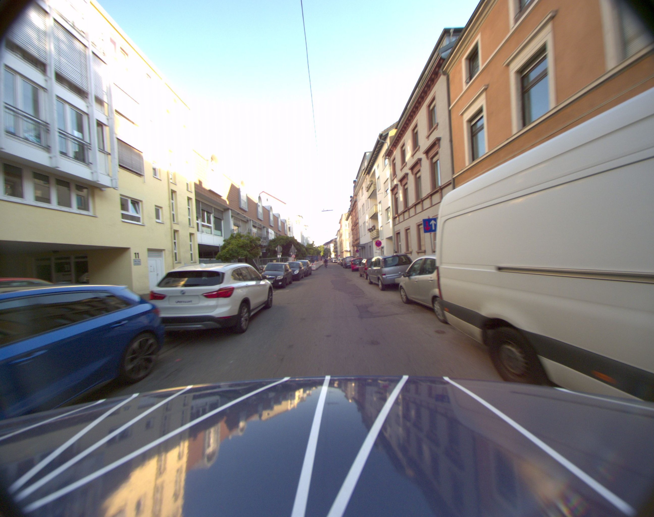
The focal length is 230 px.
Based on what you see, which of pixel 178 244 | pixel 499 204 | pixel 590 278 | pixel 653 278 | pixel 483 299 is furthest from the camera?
pixel 178 244

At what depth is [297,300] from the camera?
982cm

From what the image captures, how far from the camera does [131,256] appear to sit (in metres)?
12.4

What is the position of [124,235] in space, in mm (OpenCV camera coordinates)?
(-10673, -1357, 12038)

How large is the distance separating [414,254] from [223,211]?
20646mm

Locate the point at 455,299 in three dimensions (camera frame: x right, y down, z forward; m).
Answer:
(1.85, 0.56, 3.35)

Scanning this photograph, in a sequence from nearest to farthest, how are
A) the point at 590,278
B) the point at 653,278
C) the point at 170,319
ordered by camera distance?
the point at 653,278 < the point at 590,278 < the point at 170,319

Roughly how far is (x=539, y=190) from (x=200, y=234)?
23246 millimetres

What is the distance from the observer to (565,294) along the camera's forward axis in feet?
6.09

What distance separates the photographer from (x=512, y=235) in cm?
235

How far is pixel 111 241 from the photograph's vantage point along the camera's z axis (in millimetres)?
11256

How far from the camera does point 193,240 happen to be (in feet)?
60.2

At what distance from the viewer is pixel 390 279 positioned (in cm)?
1008

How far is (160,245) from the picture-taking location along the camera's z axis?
14.6m

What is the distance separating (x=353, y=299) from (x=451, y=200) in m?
6.34

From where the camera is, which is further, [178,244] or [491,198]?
[178,244]

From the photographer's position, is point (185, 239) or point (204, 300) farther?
point (185, 239)

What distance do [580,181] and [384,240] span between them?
77.3ft

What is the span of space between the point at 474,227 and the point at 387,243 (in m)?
22.0

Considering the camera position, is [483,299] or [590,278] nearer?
[590,278]

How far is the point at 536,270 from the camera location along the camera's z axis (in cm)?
208

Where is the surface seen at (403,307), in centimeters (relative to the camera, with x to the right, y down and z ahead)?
(252, 155, 770)

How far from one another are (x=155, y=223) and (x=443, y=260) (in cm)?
1655
